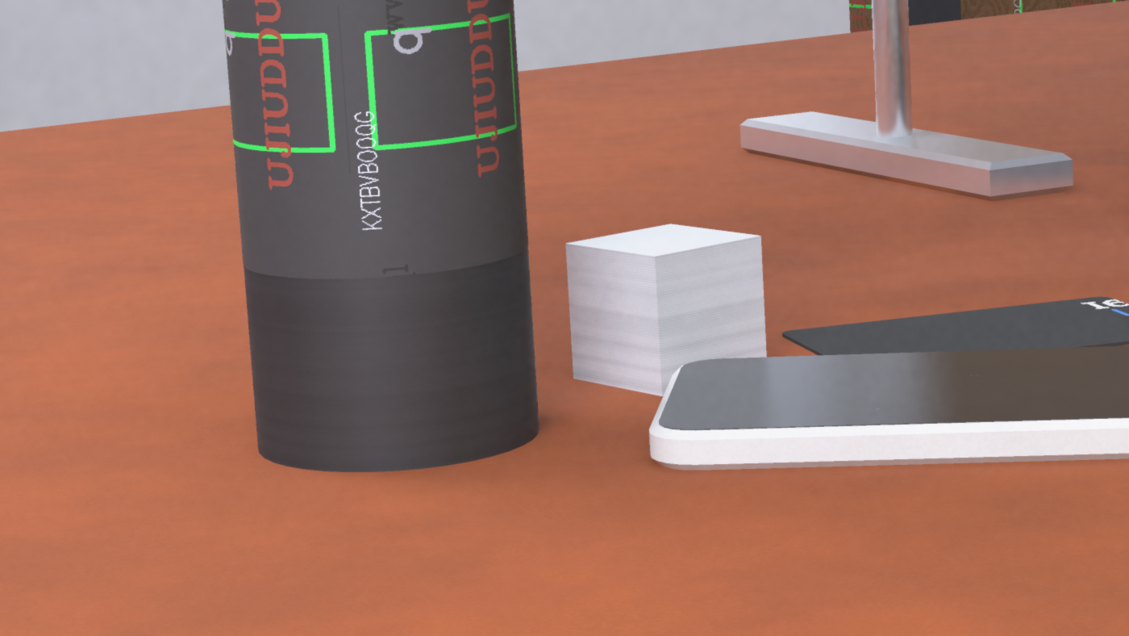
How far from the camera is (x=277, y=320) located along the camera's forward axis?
610mm

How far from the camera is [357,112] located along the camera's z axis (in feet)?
1.94

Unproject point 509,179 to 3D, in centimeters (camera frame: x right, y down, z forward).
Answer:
(-1.1, -2.8, 61.2)

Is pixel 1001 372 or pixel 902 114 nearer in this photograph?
pixel 1001 372

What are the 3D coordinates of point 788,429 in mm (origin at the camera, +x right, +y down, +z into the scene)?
(44, 22, 588)

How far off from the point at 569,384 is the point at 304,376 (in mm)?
90

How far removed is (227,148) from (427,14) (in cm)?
56.4

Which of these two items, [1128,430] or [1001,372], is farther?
[1001,372]

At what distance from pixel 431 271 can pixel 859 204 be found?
33.9cm

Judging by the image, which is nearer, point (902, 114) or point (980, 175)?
point (980, 175)

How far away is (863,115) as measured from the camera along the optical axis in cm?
113.3

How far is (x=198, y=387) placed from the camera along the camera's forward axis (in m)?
0.70

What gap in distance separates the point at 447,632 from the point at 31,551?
10.6 cm

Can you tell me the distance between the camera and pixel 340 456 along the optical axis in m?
0.61

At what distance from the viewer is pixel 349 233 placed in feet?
1.96

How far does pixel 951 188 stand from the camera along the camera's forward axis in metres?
0.93

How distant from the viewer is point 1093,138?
1.03 meters

